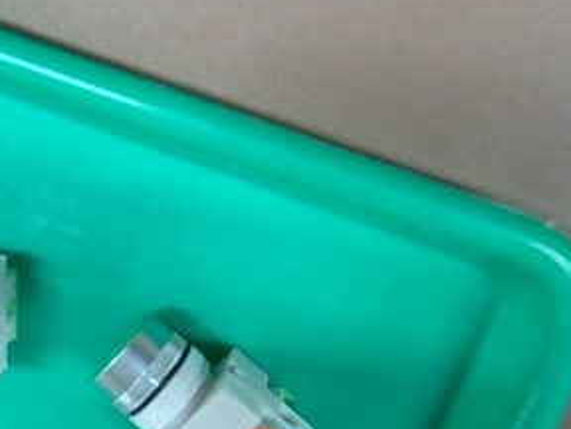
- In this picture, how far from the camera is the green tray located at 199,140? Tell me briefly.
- About 7.9 in.
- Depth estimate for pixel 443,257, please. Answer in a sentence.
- That's 8.9 in.
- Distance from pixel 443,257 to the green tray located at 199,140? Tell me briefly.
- Close to 3.1 in.
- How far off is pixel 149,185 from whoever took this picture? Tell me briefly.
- 8.9 in from the camera.
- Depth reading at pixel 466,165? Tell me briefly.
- Around 8.7 in.
